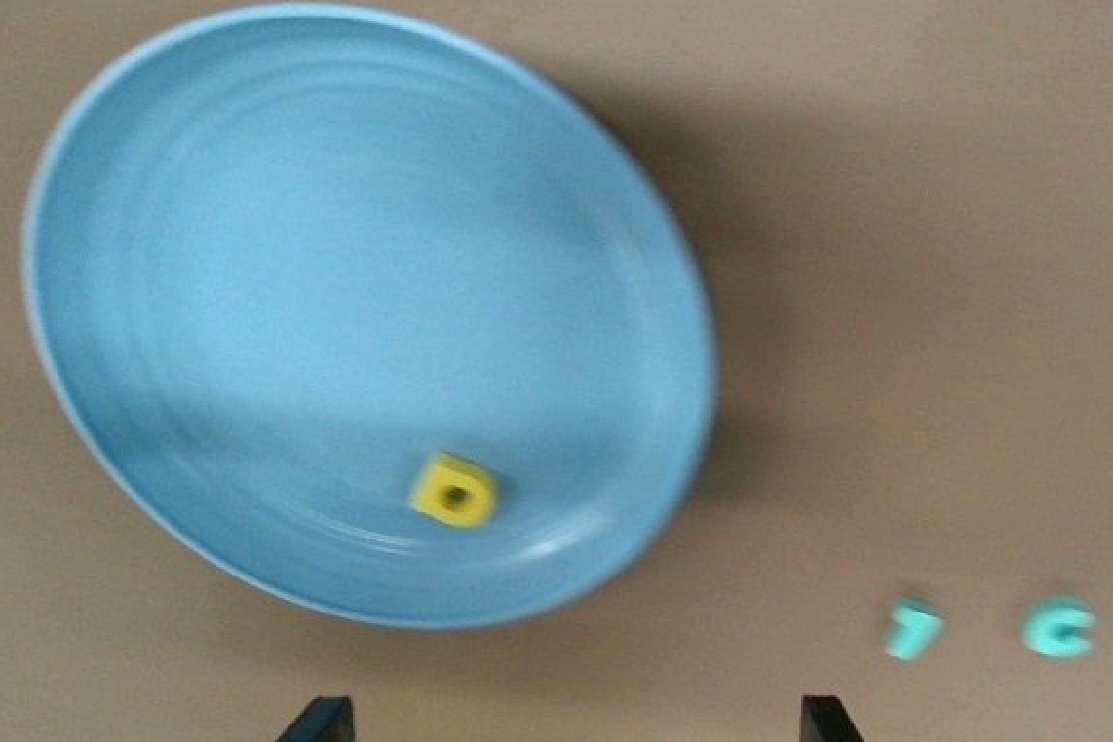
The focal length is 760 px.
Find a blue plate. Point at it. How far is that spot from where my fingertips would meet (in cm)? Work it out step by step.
Where the fingertips would meet: at (580, 712), depth ~ 16.4 cm
Blue plate: at (234, 246), depth ~ 22.6 cm
Forward = object depth - fingertip depth = 22.6 - 16.4 = 6.2 cm
Right of the fingertips ~ -10.8 cm
Down from the fingertips ~ -11.7 cm
Distance = sqrt(forward**2 + right**2 + down**2) = sqrt(6.2**2 + (-10.8)**2 + (-11.7)**2) = 17.1 cm
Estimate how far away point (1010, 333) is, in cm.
23.8
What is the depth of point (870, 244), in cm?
22.5
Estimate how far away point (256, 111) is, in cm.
20.5
